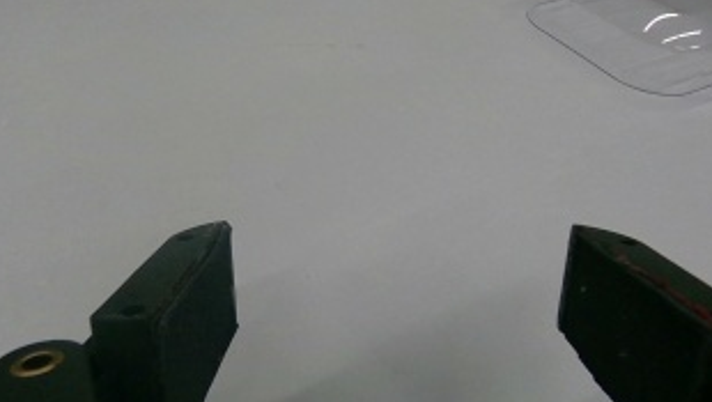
The estimated depth of the spot at pixel [164, 184] from the camera is 9 inches.
The spot at pixel [44, 214] appears at a camera distance of 8 inches.
Between the spot at pixel [322, 283] and the spot at pixel [703, 19], the lens is nearest to the spot at pixel [322, 283].
The z-distance from the camera to the spot at pixel [653, 116] is 11 inches.
A straight line from the spot at pixel [322, 283] to the spot at pixel [703, 19] would be 14 inches long.
